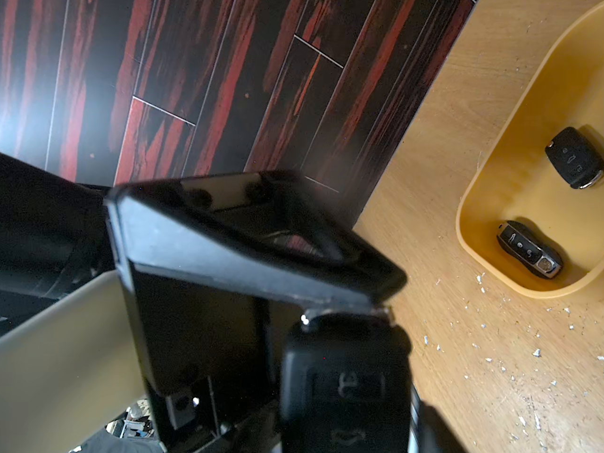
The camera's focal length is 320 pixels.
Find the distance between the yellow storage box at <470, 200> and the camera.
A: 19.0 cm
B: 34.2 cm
B: 34.2 cm
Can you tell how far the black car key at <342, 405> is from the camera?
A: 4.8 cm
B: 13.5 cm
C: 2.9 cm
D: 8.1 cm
D: 8.1 cm
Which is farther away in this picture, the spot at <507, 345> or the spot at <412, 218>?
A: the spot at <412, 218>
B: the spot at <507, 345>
A: the spot at <412, 218>
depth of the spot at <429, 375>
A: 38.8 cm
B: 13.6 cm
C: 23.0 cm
A: 38.8 cm
